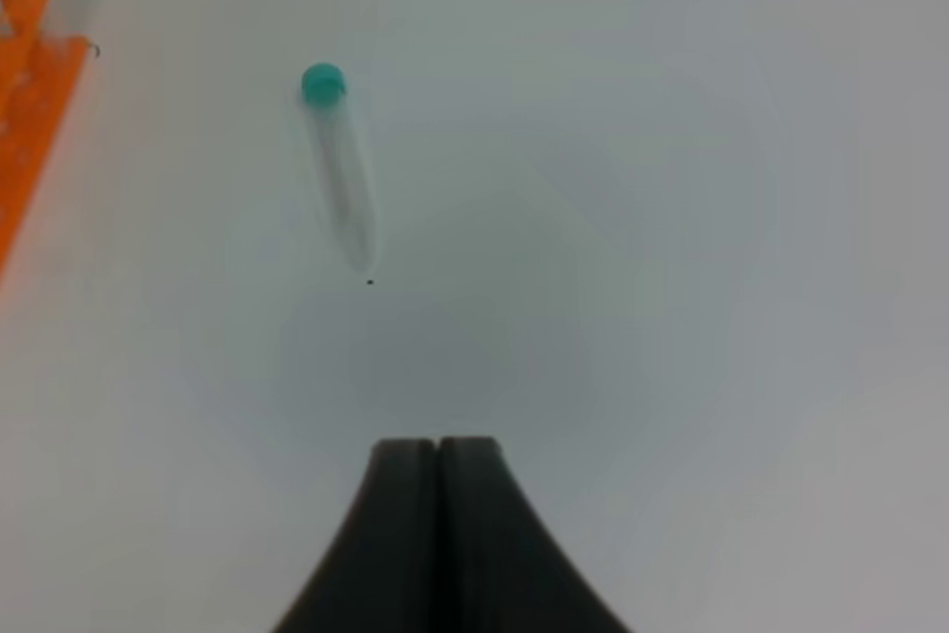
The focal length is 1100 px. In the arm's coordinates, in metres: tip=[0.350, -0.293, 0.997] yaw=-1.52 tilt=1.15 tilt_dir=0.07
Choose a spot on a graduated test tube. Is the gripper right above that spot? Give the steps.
Graduated test tube: pixel (346, 183)
Spot straight below the gripper: below the image
Gap right in the image ≈ -0.024 m
Gap up in the image ≈ 0.299 m
Image right, in the arm's axes = (cos(yaw), sin(yaw)) = (cos(-1.52), sin(-1.52)) = (0.051, -0.999)
Image up, in the arm's axes = (-sin(yaw), cos(yaw)) = (0.999, 0.051)
Move = gap right × image right + gap up × image up = -0.024 × (0.051, -0.999) + 0.299 × (0.999, 0.051) = (0.297, 0.039) m
New position = tip + move = (0.350, -0.293) + (0.297, 0.039) = (0.647, -0.254) m
Length of the move = √(0.297² + 0.039²) = 0.300 m
Lined up (within 0.02 m)? 0.300 ≥ 0.02, so no
